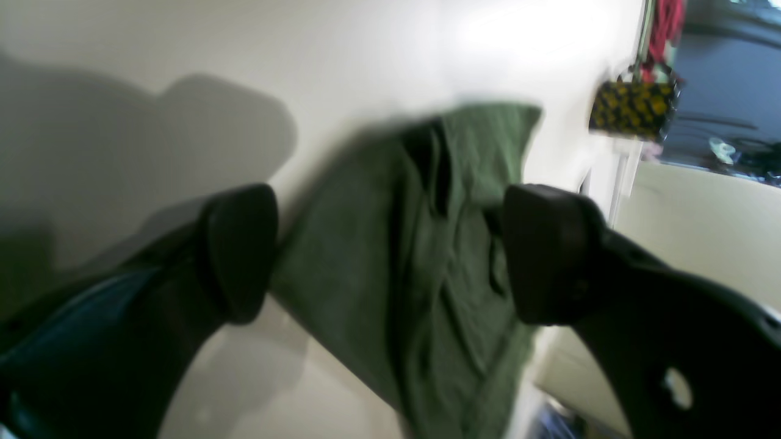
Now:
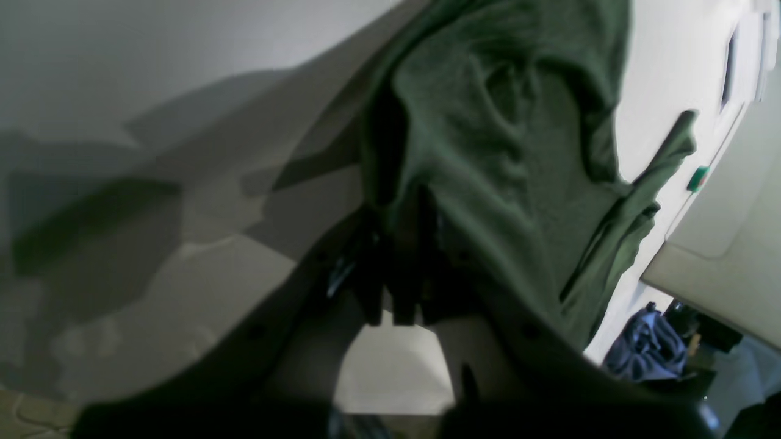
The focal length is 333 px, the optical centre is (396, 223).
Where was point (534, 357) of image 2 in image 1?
on the gripper
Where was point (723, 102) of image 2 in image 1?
hidden
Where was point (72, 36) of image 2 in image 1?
out of view
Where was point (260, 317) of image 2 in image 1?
on the gripper
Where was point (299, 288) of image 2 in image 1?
on the gripper
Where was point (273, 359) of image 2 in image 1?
on the gripper
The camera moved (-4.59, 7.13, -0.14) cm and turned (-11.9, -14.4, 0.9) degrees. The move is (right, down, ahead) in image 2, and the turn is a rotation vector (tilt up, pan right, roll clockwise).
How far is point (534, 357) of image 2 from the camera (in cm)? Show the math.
In image 1: it moves with the camera, so can't triangulate
Depth by eye ≈ 5.9 cm
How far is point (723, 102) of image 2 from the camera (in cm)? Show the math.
In image 1: hidden, so can't triangulate
Depth by eye ≈ 55.3 cm
